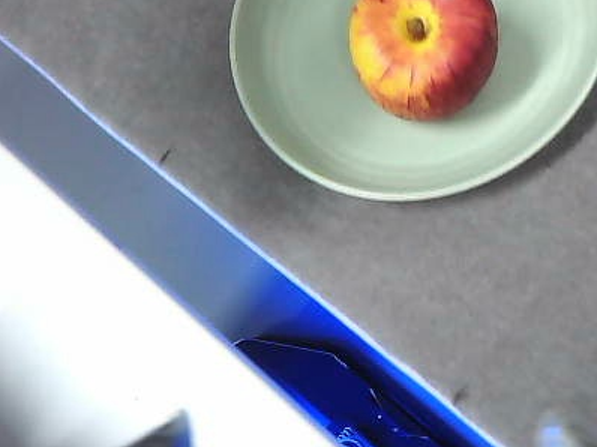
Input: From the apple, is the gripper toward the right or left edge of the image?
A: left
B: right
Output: A
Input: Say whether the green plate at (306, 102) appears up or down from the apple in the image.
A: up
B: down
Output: B
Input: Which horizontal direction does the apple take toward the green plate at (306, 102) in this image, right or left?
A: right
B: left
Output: B
